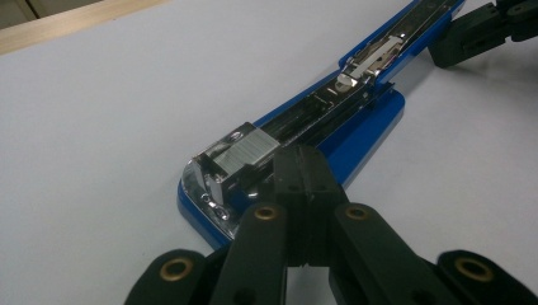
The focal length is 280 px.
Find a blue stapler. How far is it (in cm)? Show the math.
Pixel: (340, 117)
Endpoints: (310, 88), (363, 164)
Span in the image = sqrt((363 - 310)^2 + (164 - 88)^2) = 93 px
Real span: about 4.4 cm
Depth = focal length * real span / span in the image = 280 * 4.4 / 93 = 13.2 cm
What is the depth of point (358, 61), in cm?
14.4
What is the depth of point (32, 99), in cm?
16.7
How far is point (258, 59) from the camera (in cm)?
19.8
